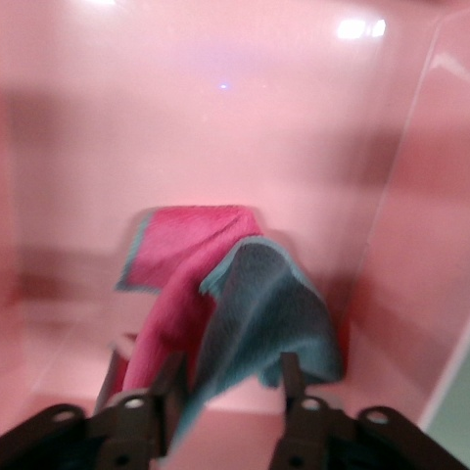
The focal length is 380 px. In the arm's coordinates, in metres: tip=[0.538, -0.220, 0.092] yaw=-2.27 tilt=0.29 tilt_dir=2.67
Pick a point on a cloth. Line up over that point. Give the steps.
Cloth: pixel (229, 305)
Going straight down, the gripper lands at: (234, 364)
Error right in the image ≈ -0.002 m
Error up in the image ≈ 0.018 m
Image right, in the arm's axes = (cos(yaw), sin(yaw)) = (cos(-2.27), sin(-2.27)) = (-0.644, -0.765)
Image up, in the arm's axes = (-sin(yaw), cos(yaw)) = (0.765, -0.644)
Move = error right * image right + error up * image up = -0.002 * (-0.644, -0.765) + 0.018 * (0.765, -0.644) = (0.015, -0.010) m
Target = tip + move = (0.538, -0.220) + (0.015, -0.010) = (0.553, -0.230) m
Distance to move = sqrt(0.015^2 + (-0.010)^2) = 0.018 m
Already lined up (within 0.02 m)? 0.018 < 0.02, so yes
